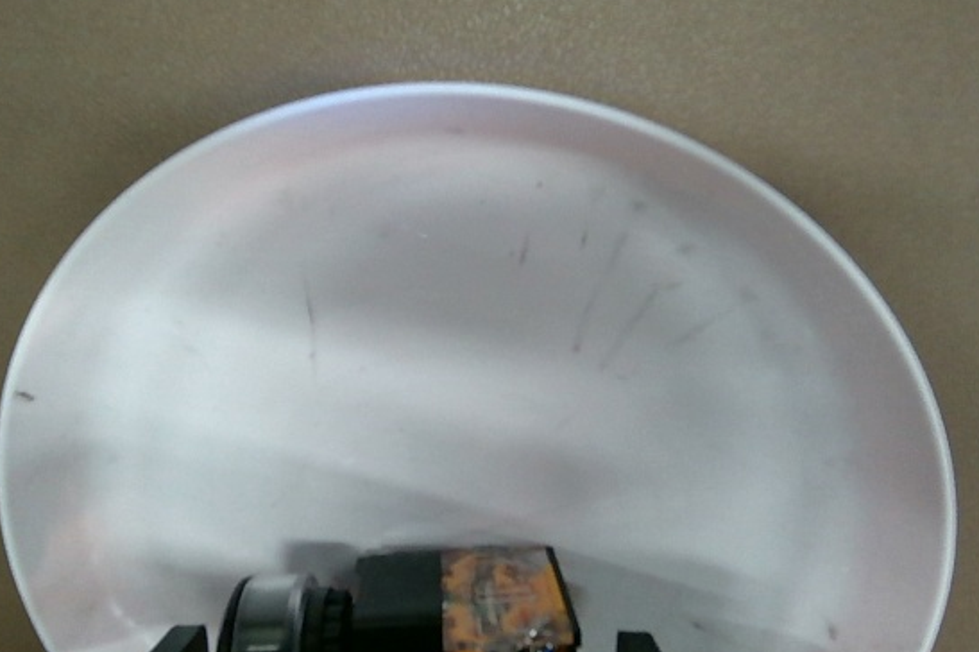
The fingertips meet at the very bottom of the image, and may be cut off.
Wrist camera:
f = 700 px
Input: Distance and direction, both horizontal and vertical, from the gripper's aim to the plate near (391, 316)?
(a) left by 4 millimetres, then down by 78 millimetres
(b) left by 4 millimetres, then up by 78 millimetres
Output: (b)
